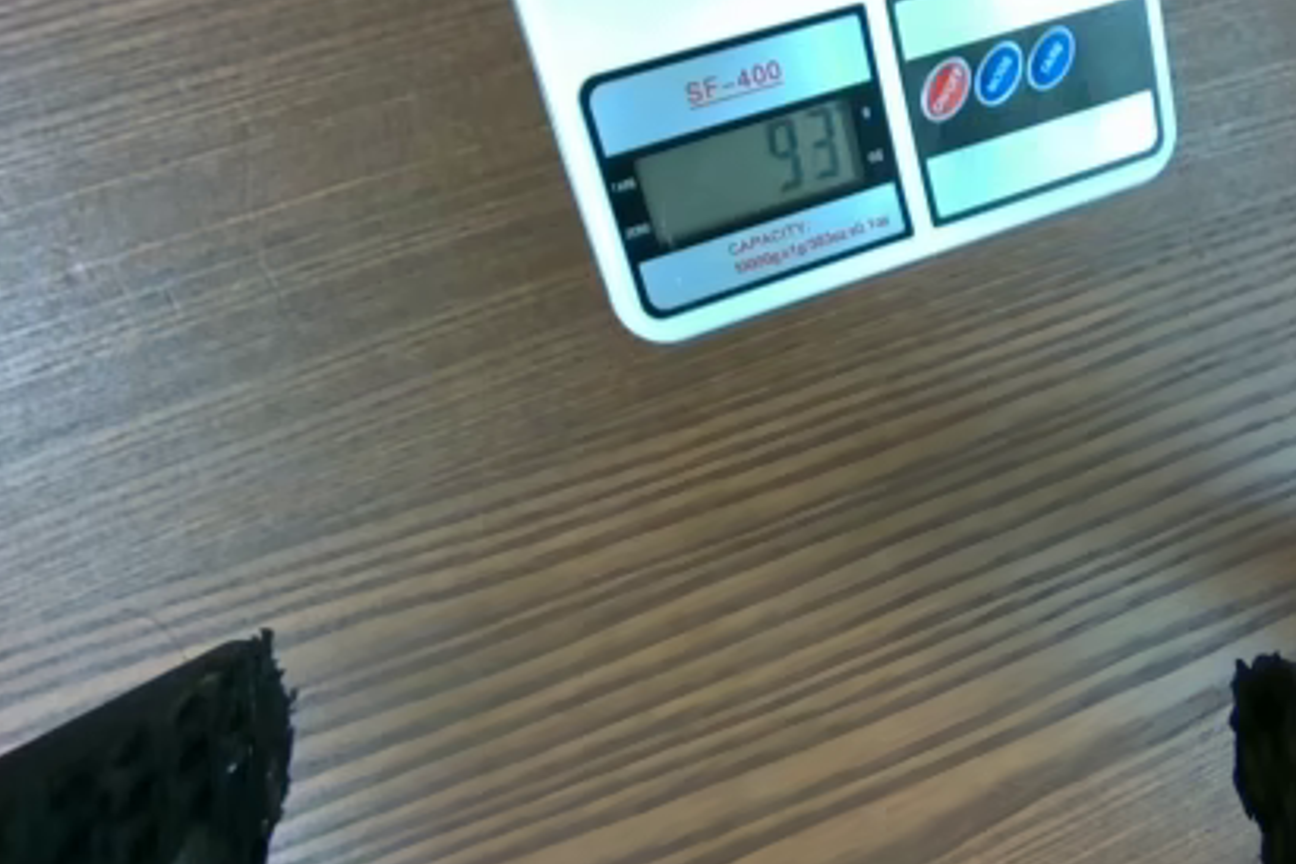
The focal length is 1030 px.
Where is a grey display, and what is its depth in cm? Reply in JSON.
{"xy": [780, 162], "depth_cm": 23.4}
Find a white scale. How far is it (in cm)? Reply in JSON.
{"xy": [852, 99], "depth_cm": 23.6}
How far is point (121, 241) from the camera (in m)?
0.22
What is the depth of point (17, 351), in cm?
21.4
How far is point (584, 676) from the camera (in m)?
0.26
